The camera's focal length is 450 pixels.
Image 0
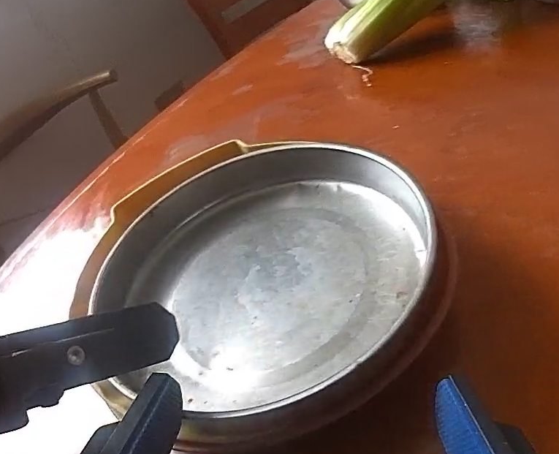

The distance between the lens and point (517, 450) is 7.4 cm.
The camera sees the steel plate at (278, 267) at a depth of 17.9 cm.
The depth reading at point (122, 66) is 110.7 cm.
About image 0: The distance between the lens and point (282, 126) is 33.4 cm.
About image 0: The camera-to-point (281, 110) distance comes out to 35.7 cm.
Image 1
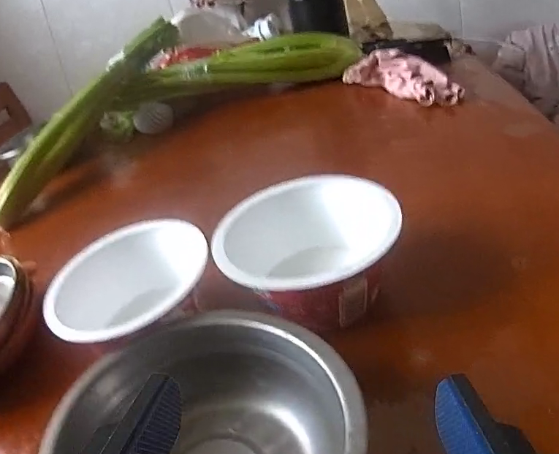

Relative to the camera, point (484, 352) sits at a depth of 21.6 cm.
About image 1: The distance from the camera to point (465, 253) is 28.6 cm.
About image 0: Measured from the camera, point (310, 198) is 19.8 cm away.
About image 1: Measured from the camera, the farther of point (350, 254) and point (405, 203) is point (405, 203).
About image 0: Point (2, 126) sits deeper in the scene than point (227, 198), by 62.4 cm.
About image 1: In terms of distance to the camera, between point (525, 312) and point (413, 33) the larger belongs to point (413, 33).
